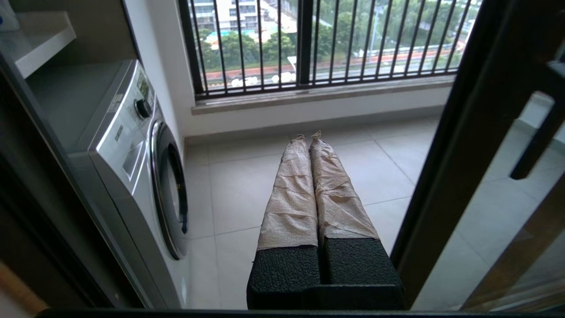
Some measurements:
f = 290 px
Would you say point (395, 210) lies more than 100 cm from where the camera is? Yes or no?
yes

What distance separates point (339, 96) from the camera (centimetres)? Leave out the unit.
212.9

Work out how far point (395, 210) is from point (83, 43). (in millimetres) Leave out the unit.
1667

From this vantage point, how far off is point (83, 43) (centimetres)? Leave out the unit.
105.2

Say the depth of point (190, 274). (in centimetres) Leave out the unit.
126.0

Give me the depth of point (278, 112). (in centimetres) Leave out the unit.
208.2

